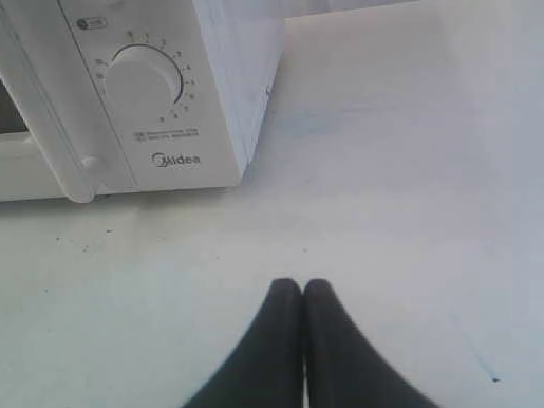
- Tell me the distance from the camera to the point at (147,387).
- roughly 298 mm
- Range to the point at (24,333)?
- roughly 348 mm
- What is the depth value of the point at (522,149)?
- roughly 397 mm
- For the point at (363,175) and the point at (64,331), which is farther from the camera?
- the point at (363,175)
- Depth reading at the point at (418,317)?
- roughly 298 mm
